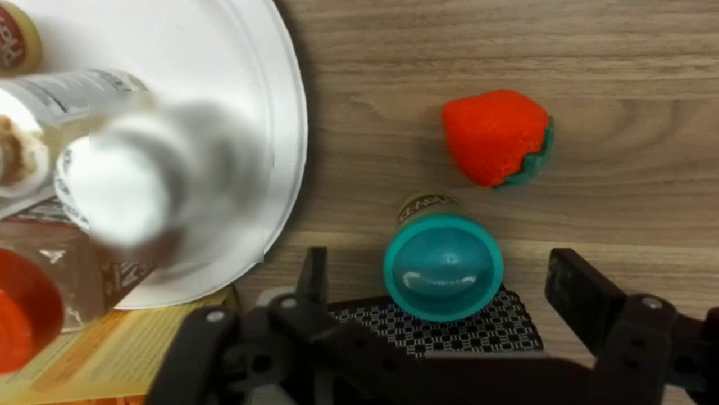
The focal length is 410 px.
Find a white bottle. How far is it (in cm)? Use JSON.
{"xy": [155, 172], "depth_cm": 13.7}
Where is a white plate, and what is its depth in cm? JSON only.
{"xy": [208, 46], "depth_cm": 20.0}
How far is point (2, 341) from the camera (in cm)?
12.6
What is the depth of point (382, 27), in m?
0.193
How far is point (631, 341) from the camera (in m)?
0.092
